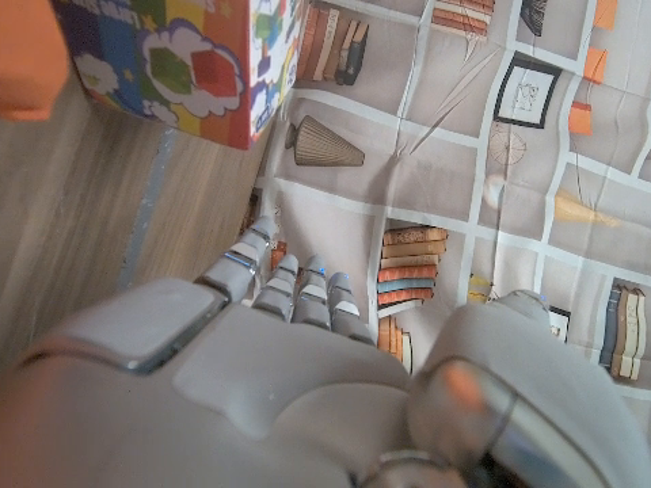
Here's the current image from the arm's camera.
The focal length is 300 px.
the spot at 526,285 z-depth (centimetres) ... 49.4
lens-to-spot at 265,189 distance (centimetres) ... 50.5
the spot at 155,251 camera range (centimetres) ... 26.8
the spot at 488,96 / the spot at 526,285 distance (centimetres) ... 31.7
